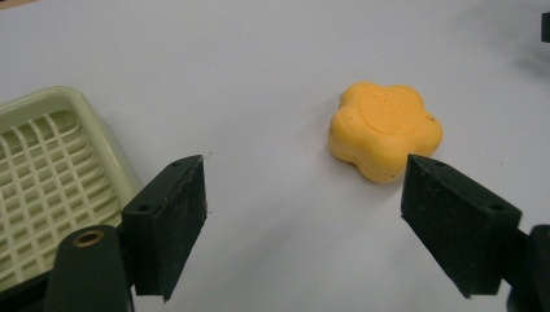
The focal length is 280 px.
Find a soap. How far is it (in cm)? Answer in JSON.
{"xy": [385, 130], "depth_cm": 15.5}
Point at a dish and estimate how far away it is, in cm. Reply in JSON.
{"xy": [46, 176], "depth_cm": 15.9}
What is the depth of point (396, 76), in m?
0.234
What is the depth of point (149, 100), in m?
0.212
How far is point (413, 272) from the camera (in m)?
0.146
